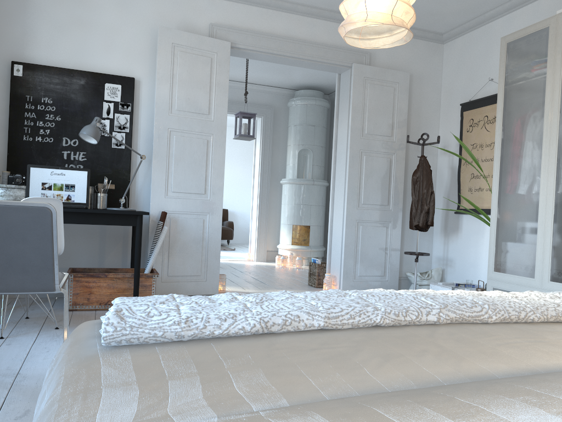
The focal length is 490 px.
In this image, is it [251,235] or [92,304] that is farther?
[251,235]

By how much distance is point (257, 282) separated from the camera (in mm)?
5573

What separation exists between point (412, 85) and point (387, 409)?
515cm

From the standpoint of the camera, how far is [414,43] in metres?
5.24

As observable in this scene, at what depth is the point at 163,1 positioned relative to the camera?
433cm

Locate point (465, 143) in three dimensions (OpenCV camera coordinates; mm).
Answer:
(1865, -777, 4930)

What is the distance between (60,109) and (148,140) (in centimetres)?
75

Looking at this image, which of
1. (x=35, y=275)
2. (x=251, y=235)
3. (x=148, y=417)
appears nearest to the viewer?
(x=148, y=417)

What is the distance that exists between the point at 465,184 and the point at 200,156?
104 inches

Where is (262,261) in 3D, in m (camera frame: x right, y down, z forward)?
(-0.31, 0.68, 7.86)

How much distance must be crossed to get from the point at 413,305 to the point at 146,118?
369cm

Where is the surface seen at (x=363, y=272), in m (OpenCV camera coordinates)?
(0.84, 0.54, 5.01)

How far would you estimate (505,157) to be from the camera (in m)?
6.05

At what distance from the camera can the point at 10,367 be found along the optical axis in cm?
233

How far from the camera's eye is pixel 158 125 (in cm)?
419

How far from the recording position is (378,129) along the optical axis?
198 inches

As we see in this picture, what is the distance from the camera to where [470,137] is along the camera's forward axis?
4865 mm

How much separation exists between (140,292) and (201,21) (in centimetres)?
250

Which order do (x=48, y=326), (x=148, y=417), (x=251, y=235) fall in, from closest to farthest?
1. (x=148, y=417)
2. (x=48, y=326)
3. (x=251, y=235)

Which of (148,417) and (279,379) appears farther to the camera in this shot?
(279,379)

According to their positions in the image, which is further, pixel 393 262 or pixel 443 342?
pixel 393 262

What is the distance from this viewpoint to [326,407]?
0.57 m

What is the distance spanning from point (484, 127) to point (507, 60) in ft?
8.26
